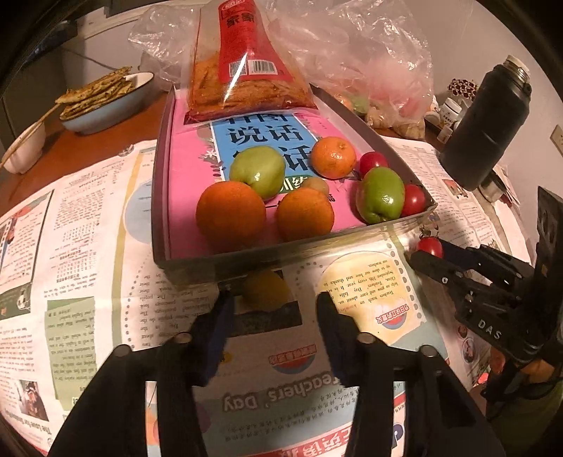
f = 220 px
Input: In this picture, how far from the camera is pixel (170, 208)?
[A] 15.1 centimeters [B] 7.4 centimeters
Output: [A]
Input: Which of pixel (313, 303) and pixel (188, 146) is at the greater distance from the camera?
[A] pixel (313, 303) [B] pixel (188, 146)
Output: [B]
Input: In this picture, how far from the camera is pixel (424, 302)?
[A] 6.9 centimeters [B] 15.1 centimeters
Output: [B]
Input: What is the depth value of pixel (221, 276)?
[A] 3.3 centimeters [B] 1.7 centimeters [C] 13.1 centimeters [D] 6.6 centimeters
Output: [C]
